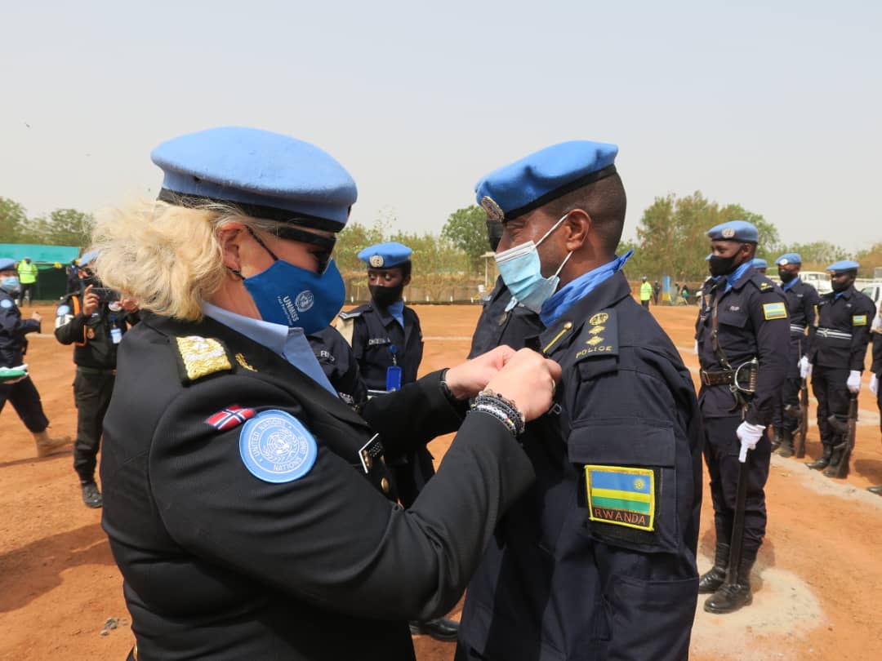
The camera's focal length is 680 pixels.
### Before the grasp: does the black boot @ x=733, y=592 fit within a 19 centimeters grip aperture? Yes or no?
yes

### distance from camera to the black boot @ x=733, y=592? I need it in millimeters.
roughly 1983 millimeters

